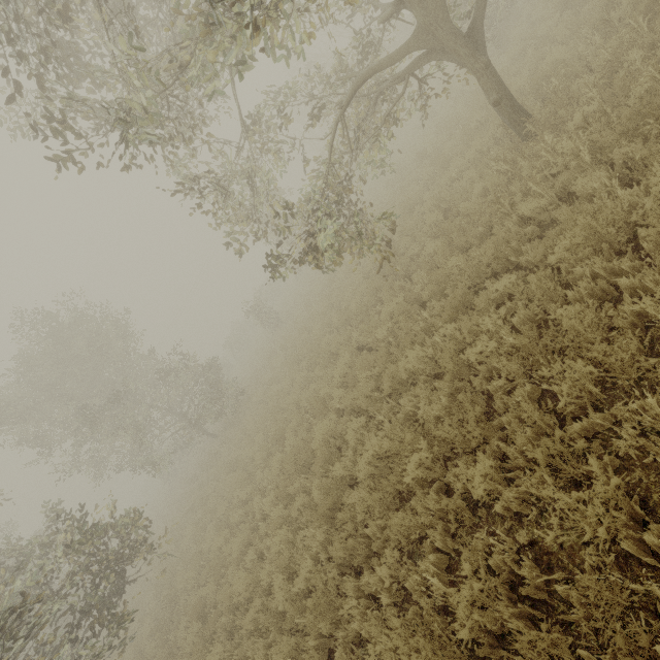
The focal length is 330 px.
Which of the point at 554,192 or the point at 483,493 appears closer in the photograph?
the point at 483,493

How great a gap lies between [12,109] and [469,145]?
12368 millimetres

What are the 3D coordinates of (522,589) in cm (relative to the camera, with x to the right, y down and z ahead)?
(180, 242, 308)

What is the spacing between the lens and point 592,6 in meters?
7.70

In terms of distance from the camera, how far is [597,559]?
2938 millimetres

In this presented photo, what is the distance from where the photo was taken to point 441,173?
35.9ft

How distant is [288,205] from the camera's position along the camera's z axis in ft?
25.3

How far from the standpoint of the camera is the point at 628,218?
13.8ft

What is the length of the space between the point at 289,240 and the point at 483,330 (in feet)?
62.4

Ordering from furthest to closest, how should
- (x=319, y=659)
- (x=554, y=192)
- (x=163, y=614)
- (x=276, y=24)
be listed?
(x=163, y=614), (x=554, y=192), (x=319, y=659), (x=276, y=24)

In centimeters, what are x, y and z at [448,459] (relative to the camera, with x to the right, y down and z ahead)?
(179, 196, 500)

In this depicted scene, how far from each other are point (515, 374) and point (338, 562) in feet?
13.8

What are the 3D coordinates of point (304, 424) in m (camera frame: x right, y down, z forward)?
(-0.76, 2.83, 9.91)

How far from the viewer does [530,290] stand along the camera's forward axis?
17.0 feet

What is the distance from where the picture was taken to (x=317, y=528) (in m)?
6.52

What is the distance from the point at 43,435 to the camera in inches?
632

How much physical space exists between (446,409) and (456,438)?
43 cm

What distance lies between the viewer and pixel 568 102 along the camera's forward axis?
6.77 meters

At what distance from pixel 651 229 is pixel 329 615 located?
6.49 meters

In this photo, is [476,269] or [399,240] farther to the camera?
[399,240]

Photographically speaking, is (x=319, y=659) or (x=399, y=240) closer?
(x=319, y=659)

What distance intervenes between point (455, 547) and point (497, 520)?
0.62 m

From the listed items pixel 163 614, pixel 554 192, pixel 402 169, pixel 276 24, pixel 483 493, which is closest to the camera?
pixel 483 493
